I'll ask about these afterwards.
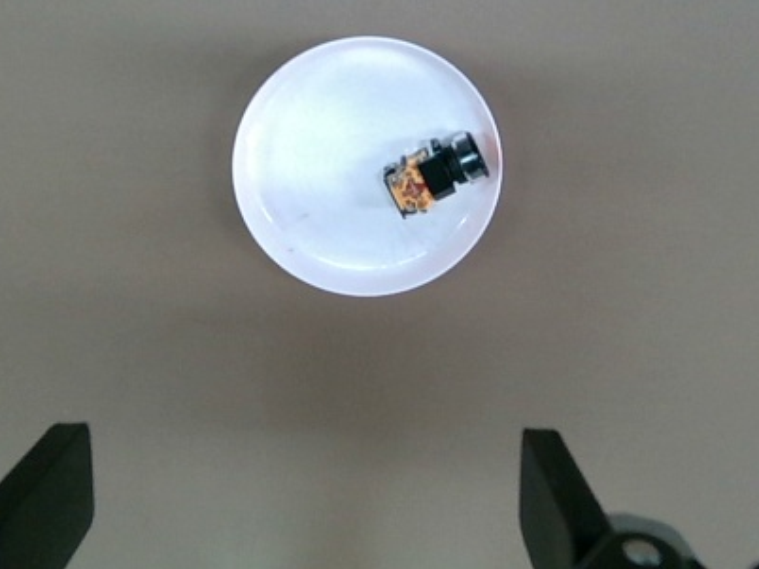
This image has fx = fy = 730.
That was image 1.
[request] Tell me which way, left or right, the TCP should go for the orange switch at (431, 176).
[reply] right
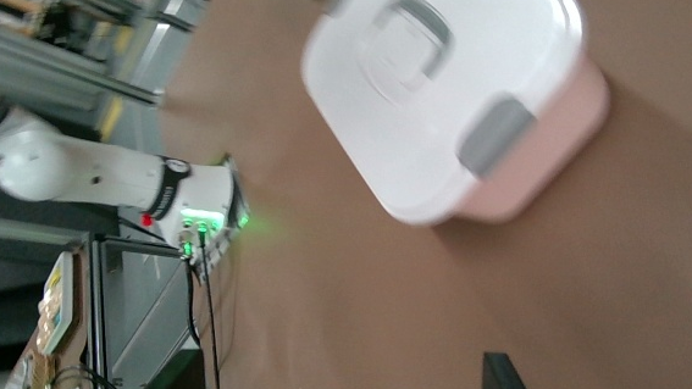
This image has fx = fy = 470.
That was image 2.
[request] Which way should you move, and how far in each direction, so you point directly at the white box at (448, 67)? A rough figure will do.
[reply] 0.08 meters right and 0.14 meters up
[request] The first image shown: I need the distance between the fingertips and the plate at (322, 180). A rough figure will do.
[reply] 0.36 meters
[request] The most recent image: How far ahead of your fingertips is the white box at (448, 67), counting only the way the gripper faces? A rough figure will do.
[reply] 0.29 meters
